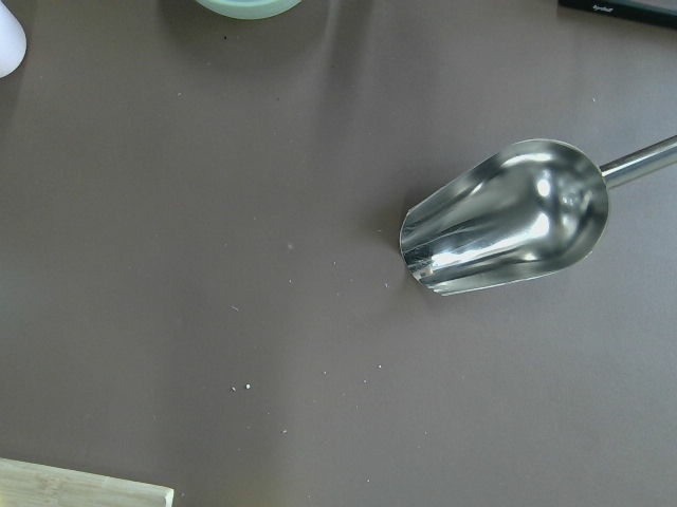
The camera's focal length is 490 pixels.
Operator: How far apart are the metal scoop at <508, 216> and the spot at <14, 318> in real space, point to point in centimetres?
Robot: 38.1
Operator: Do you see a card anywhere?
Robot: no
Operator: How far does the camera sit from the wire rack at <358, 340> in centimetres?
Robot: no wire rack in view
